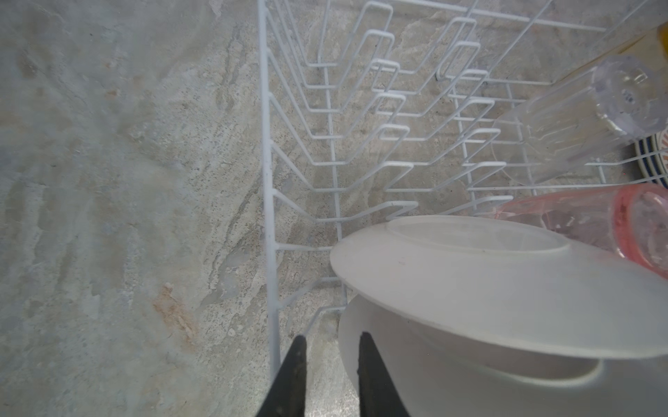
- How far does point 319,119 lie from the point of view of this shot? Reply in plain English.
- Close to 255 mm.
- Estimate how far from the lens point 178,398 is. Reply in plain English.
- Depth: 187 mm.
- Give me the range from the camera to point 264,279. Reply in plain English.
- Approximately 214 mm.
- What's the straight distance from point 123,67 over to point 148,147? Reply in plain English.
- Around 83 mm.
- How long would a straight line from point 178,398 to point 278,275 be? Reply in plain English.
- approx 117 mm
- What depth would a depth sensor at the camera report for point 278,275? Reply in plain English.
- It's about 217 mm away.
